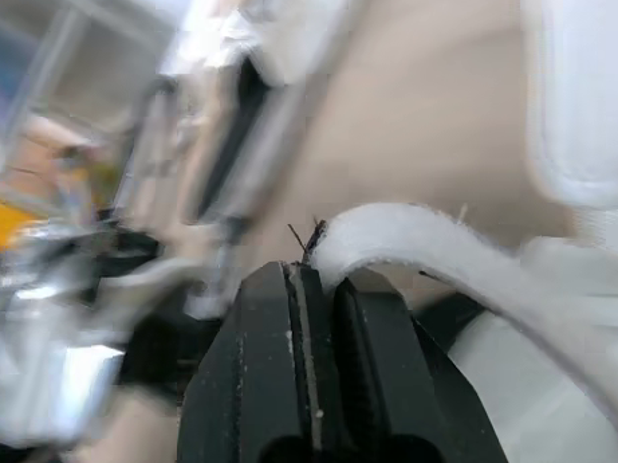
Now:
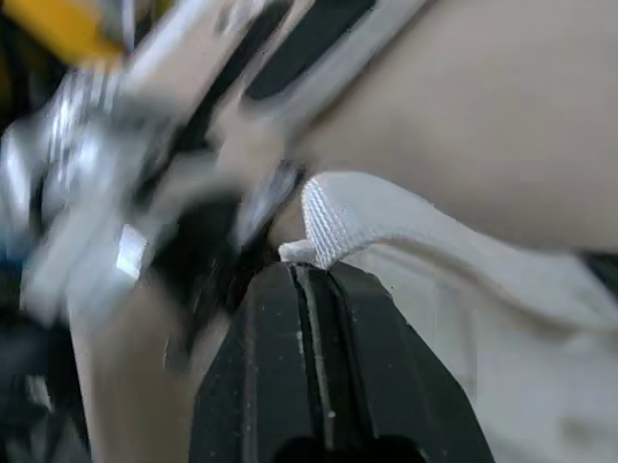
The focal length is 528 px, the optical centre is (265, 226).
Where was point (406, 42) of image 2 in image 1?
[313, 113]
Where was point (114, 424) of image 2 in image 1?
out of view
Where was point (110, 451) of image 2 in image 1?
out of view
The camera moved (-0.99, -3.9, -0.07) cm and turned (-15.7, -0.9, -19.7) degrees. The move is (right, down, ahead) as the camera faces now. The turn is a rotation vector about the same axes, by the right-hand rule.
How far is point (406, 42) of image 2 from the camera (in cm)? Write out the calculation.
In image 1: (313, 113)
Lens distortion: small
Without the rotation = (313, 113) rotated by (15.7, 0.9, 19.7) degrees = (392, -21)
Disparity in y = -21 - 42 = -63 px
Pixels from centre = -21 - 226 = -247 px
Depth = (focal length * move down - pixels from centre * move ahead) / disparity = (528 * (-3.9) - (-247) * (-0.07)) / (-63) = (-2059.2 - 17.29) / (-63) = -2076.49 / (-63) = 33.0 cm
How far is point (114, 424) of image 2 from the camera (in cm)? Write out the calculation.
In image 1: out of view, so can't triangulate
Depth ≈ 33.2 cm
